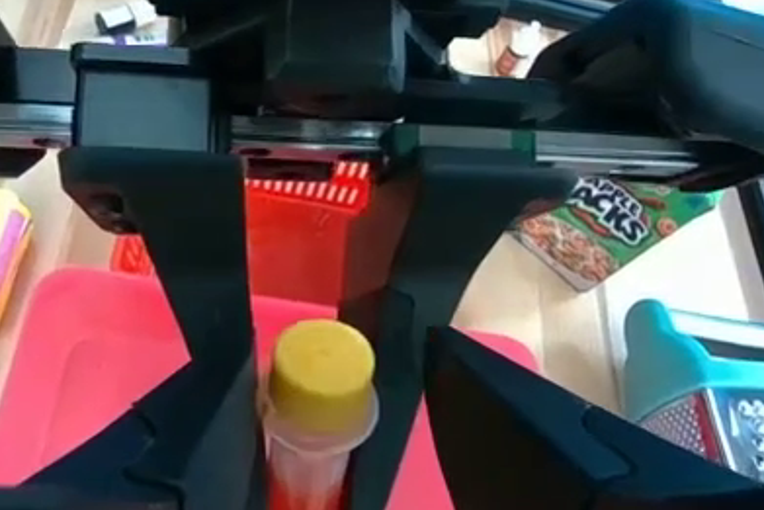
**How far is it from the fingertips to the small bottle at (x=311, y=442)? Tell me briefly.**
Measured at the fingertips, my distance to the small bottle at (x=311, y=442) is 2.0 cm.

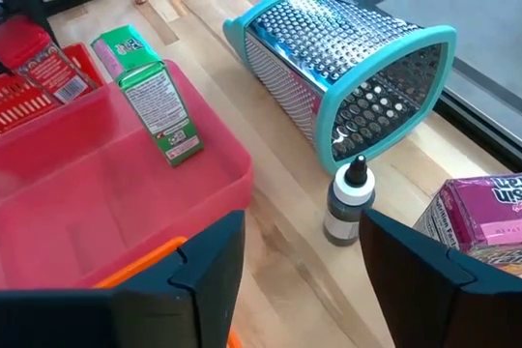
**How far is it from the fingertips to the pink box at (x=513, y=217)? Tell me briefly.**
Measured at the fingertips, my distance to the pink box at (x=513, y=217) is 12.5 cm.

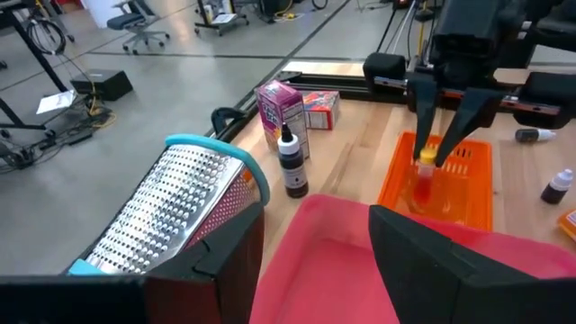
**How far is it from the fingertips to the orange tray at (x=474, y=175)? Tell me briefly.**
Measured at the fingertips, my distance to the orange tray at (x=474, y=175) is 36.0 cm.

